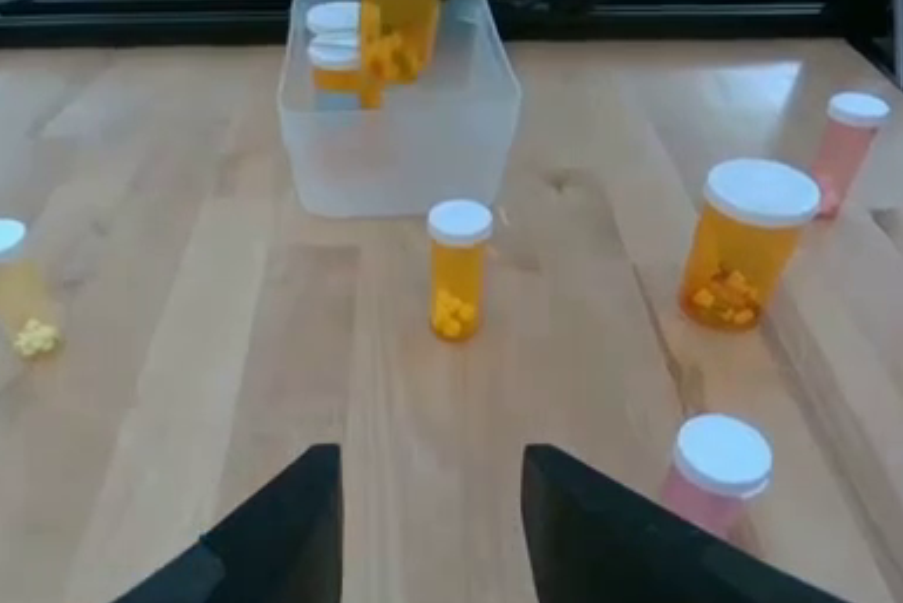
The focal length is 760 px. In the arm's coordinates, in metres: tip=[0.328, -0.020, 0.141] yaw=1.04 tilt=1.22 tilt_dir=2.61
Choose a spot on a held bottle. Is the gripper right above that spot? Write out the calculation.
Held bottle: pixel (399, 12)
Where the gripper would land: below the image
Offset right in the image ≈ 0.005 m
Offset up in the image ≈ 0.309 m
Image right, in the arm's axes = (cos(yaw), sin(yaw)) = (cos(1.04), sin(1.04)) = (0.506, 0.862)
Image up, in the arm's axes = (-sin(yaw), cos(yaw)) = (-0.862, 0.506)
Move = offset right · image right + offset up · image up = 0.005 · (0.506, 0.862) + 0.309 · (-0.862, 0.506) = (-0.264, 0.161) m
New position = tip + move = (0.328, -0.020) + (-0.264, 0.161) = (0.064, 0.141) m
Length of the move = √((-0.264)² + 0.161²) = 0.309 m
Lined up (within 0.02 m)? 0.309 ≥ 0.02, so no
